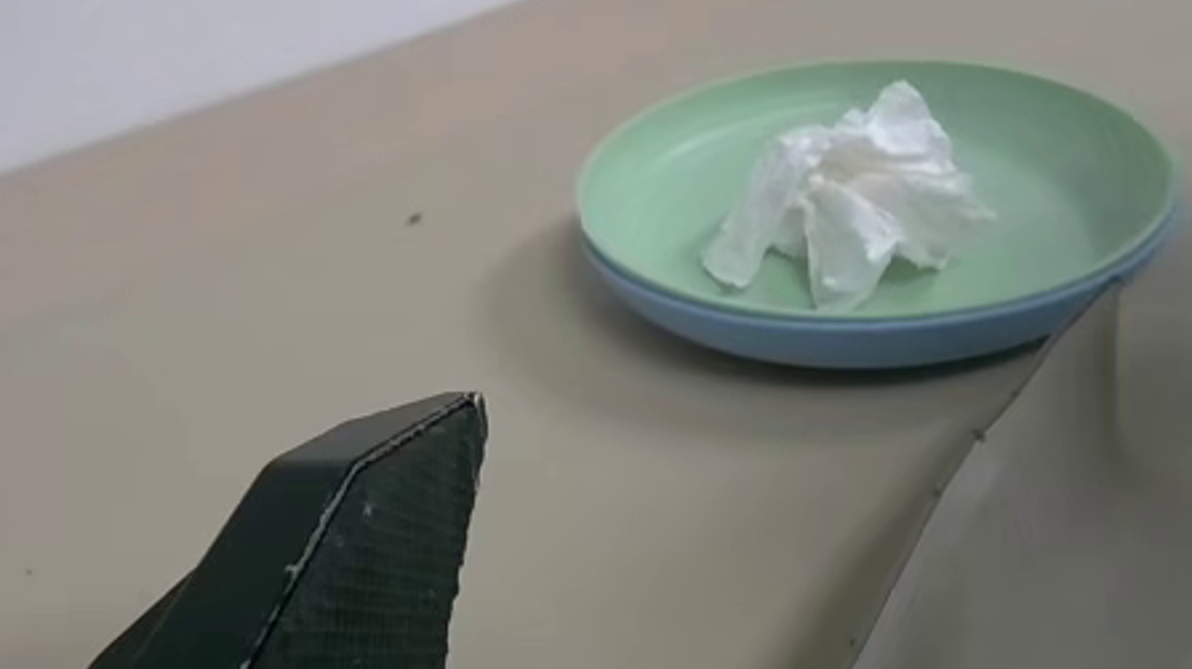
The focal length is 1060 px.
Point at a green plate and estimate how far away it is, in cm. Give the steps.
Position in the image: (1076, 179)
Edges: (580, 191), (1174, 191)
Size in the image = 1174 − 580 = 594 px
True size ≈ 18.3 cm
Distance = focal length × true size / size in the image = 1060 × 18.3 / 594 = 32.7 cm
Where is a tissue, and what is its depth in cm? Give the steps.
Position in the image: (854, 193)
Edges: (710, 272), (954, 158)
Size in the image = √((954 − 710)² + (272 − 158)²) = 269 px
True size ≈ 8.5 cm
Distance = focal length × true size / size in the image = 1060 × 8.5 / 269 = 33.5 cm
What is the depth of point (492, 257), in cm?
36.7
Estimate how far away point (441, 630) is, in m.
0.089
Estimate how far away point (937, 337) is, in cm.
25.9
